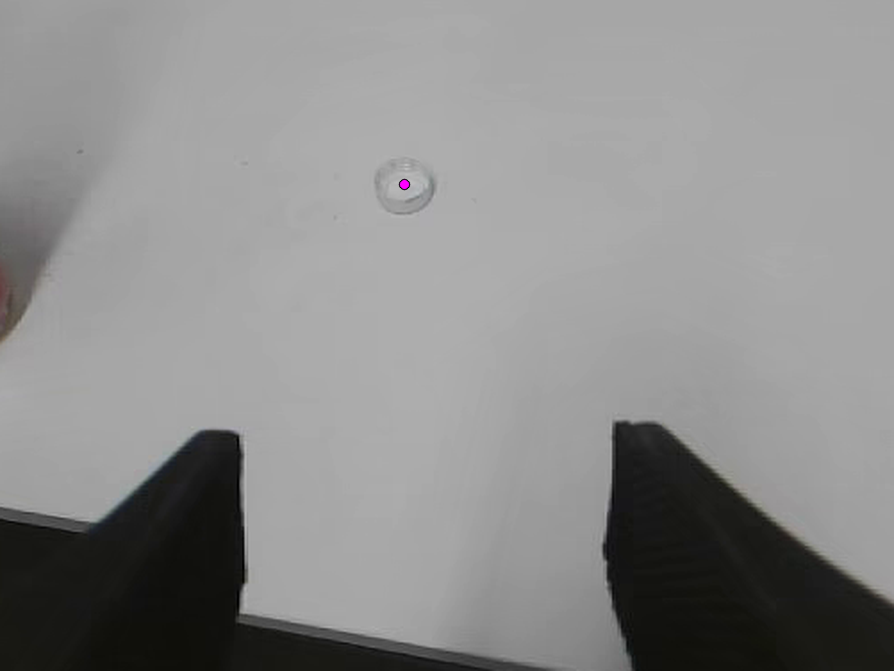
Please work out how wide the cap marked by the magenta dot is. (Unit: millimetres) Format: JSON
{"result_mm": 32}

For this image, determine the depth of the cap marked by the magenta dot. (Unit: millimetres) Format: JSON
{"result_mm": 470}

